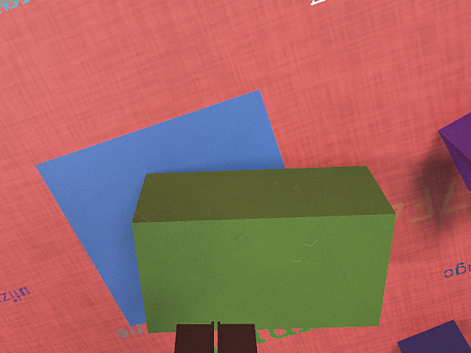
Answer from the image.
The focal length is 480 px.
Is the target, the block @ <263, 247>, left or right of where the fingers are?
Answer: Right.
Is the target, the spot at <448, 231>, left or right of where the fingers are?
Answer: Right.
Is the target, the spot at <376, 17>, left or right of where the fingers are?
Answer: Right.
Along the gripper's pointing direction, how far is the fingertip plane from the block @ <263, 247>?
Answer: 6.1 cm.
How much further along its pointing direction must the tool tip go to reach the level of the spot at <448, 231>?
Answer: 9.9 cm.
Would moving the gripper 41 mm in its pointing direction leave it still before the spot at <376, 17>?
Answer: Yes.
